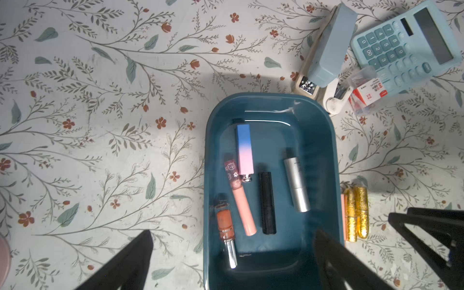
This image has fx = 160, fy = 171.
For alignment with the shallow teal plastic storage box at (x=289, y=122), is a rightward move of the end effector required? Answer yes or no.
=> Yes.
The silver metal tube at (x=298, y=191): still ahead of the fingertips after they advance 21 centimetres in the direction they face? Answer yes or no.
=> No.
In which direction and by how much should the end effector translate sideways to align with the silver metal tube at (x=298, y=191)? Answer in a sentence.
=> Measured left/right from the fingertips, the silver metal tube at (x=298, y=191) sits 9.9 centimetres right.
How much reach is still needed along the approach axis to get level with the shallow teal plastic storage box? Answer in a sentence.
=> Depth-wise, along the approach, the shallow teal plastic storage box lies in front of the fingers by 18.5 centimetres.
